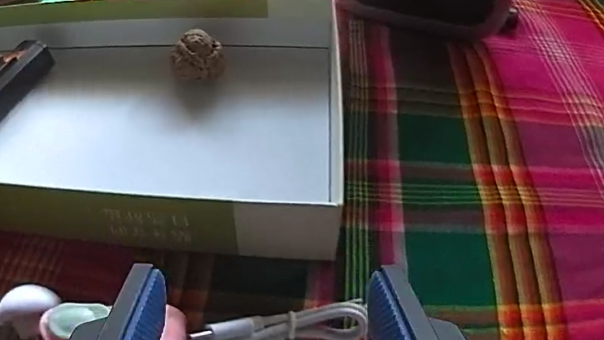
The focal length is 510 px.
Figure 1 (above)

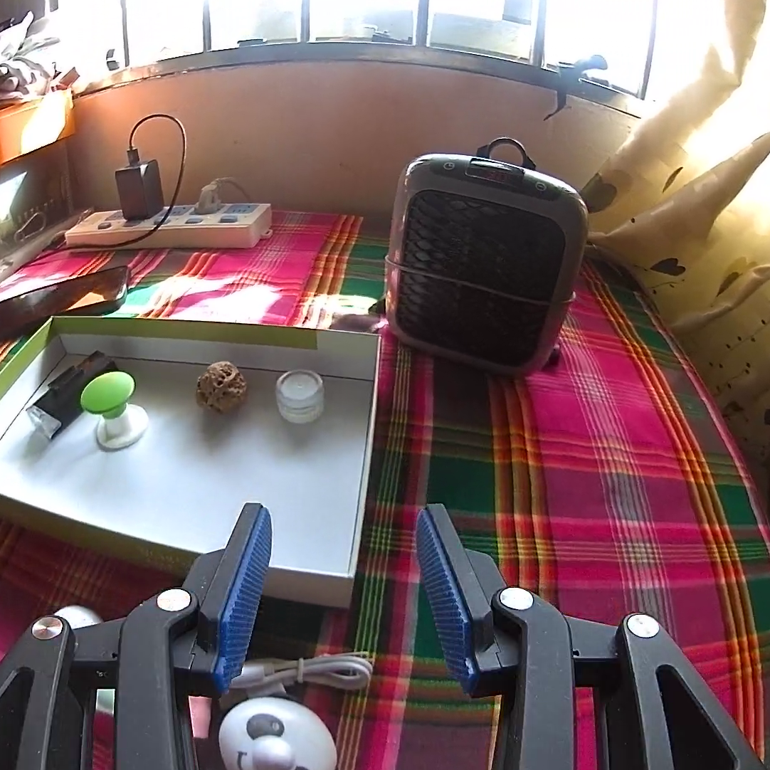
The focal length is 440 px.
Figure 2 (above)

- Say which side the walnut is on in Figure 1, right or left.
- Left
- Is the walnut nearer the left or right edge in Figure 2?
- Left
